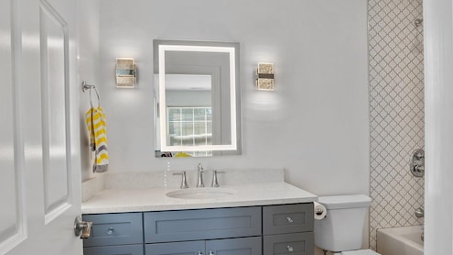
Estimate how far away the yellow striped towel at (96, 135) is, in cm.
176.1
